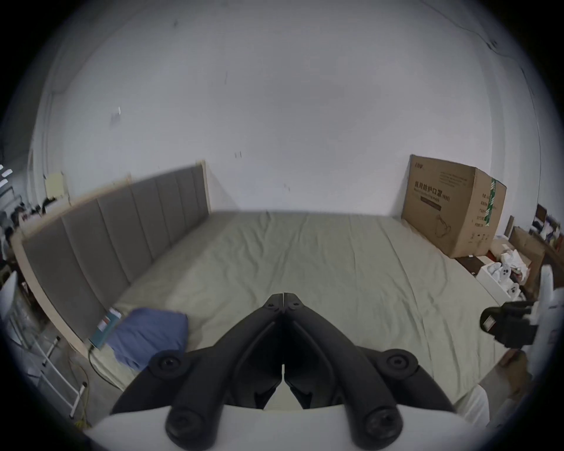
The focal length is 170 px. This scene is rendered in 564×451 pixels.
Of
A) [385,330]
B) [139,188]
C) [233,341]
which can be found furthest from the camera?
[139,188]

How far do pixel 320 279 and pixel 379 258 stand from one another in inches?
12.06

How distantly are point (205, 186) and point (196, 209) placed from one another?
205 mm

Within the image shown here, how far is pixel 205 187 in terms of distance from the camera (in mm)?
1091

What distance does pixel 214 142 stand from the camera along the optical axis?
39.51 inches

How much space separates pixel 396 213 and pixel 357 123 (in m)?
0.744

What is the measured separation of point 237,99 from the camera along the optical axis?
2.852ft

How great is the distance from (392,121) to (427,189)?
0.522 metres

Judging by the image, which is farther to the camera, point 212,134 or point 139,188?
point 212,134

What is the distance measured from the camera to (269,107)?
89.3 centimetres

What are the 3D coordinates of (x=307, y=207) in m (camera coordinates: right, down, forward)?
(0.175, -0.133, 1.165)

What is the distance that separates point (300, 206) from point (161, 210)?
0.866 m

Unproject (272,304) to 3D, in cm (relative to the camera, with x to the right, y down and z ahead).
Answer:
(-0.6, 4.7, 9.3)

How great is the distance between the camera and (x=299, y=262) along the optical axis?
63.1 cm

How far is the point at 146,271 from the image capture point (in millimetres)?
534

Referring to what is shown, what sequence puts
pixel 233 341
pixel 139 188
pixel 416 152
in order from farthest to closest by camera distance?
pixel 416 152 → pixel 139 188 → pixel 233 341

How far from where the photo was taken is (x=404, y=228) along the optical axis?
0.915m

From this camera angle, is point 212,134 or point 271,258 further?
point 212,134

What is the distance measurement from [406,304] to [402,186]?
994 mm

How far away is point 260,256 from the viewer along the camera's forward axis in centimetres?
66.8

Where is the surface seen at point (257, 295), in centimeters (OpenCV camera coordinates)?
(-7.7, 21.1, 48.0)

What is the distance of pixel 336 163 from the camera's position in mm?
1026
